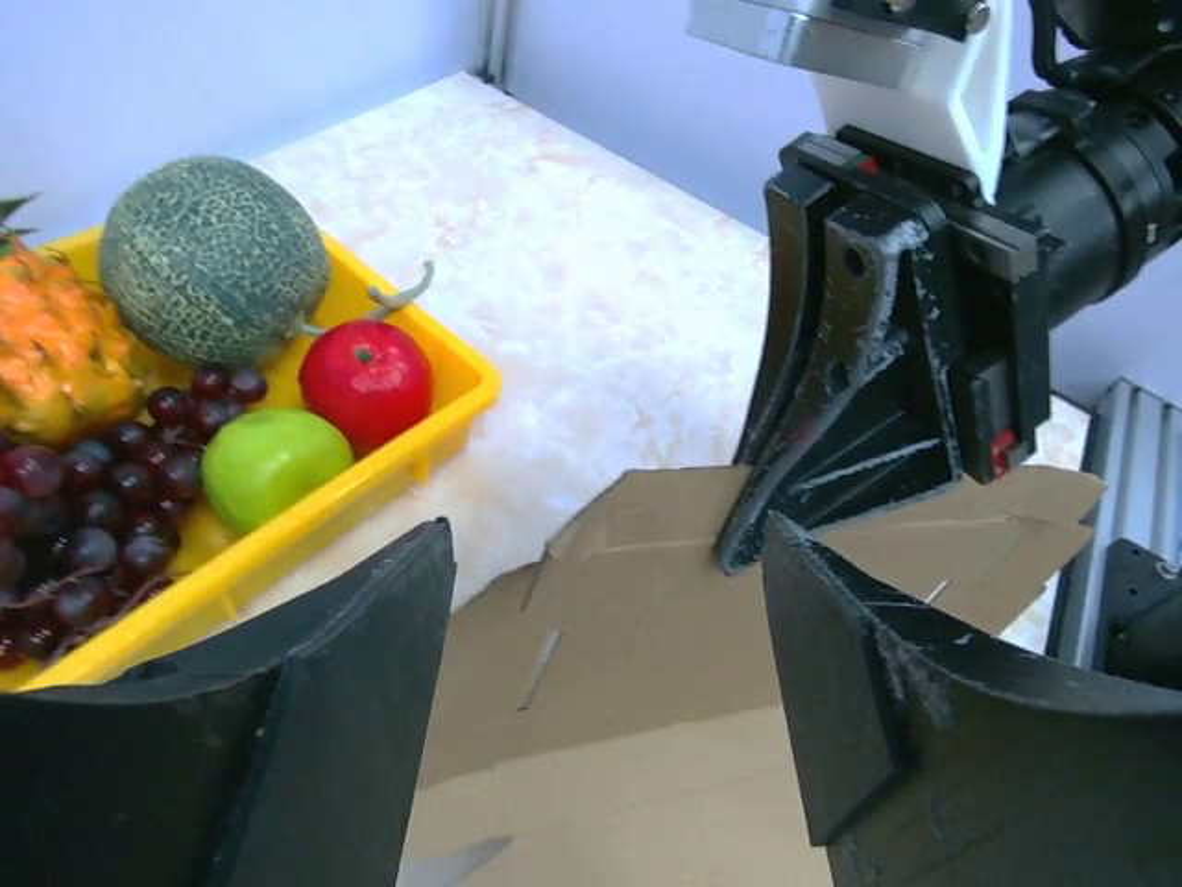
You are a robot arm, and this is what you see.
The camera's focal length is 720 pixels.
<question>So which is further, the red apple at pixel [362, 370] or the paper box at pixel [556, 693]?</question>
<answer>The red apple is further.</answer>
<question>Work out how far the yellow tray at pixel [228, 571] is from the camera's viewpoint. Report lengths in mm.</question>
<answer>Depth: 317 millimetres.</answer>
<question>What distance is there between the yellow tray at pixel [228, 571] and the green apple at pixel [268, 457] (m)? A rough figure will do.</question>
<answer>Somewhere around 0.06 metres.</answer>
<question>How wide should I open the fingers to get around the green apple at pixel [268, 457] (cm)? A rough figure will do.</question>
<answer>Best guess: 7 centimetres.</answer>
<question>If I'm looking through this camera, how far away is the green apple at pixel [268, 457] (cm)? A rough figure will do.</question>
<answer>The depth is 35 centimetres.</answer>
